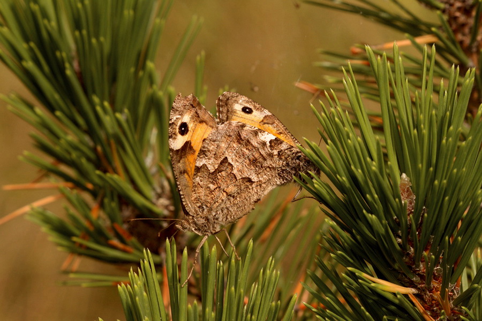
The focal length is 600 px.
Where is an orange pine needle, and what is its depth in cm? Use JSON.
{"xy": [399, 43], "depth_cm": 17.7}
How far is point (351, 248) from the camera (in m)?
0.123
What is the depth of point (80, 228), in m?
0.168
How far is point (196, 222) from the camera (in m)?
0.155
